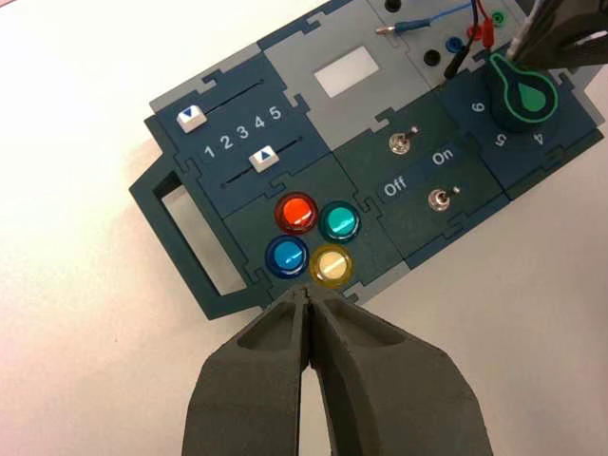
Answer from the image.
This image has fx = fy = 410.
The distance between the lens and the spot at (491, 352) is 40.1 centimetres.
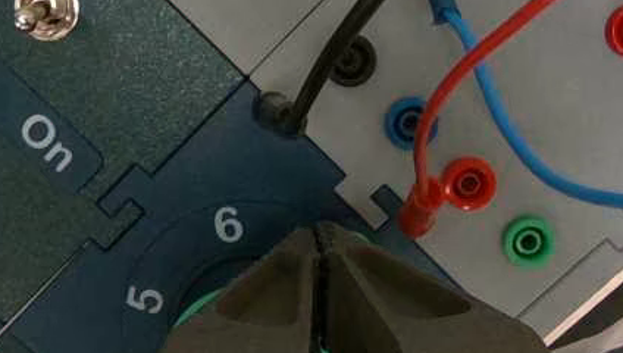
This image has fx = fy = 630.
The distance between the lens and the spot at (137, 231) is 17.0 centimetres.
